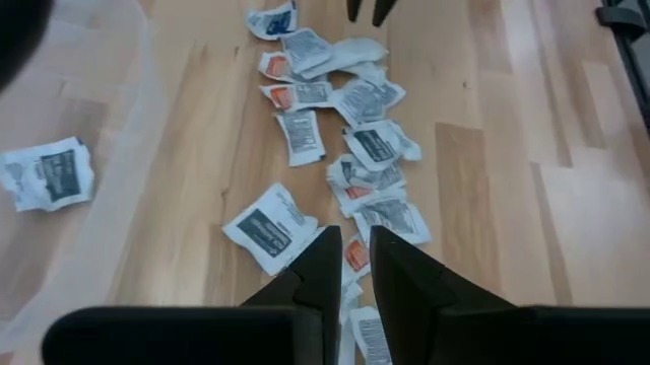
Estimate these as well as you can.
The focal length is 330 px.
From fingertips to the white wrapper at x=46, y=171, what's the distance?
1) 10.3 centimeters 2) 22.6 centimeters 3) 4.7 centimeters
2) 22.6 centimeters
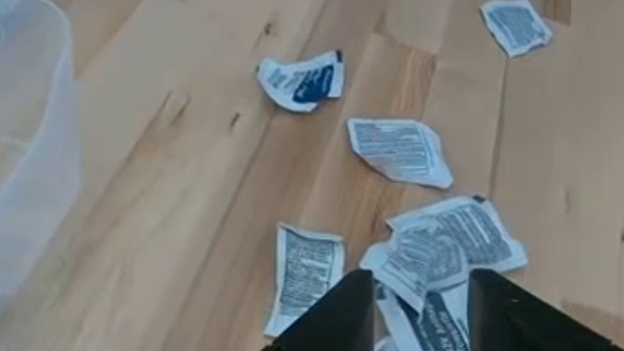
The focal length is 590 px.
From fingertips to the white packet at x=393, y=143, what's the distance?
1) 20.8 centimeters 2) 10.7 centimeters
1) 20.8 centimeters
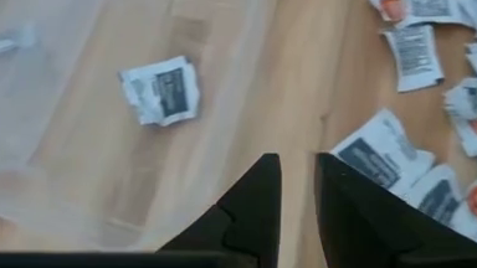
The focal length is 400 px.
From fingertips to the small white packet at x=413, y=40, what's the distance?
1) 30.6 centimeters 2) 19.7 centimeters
2) 19.7 centimeters
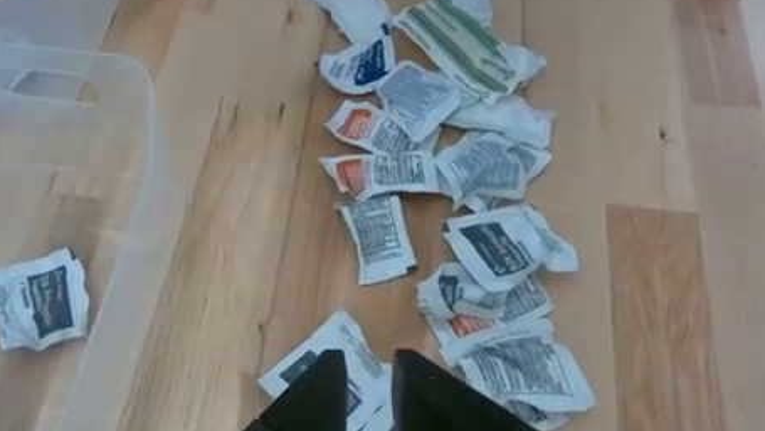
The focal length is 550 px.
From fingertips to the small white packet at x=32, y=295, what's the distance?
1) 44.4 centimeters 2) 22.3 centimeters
2) 22.3 centimeters
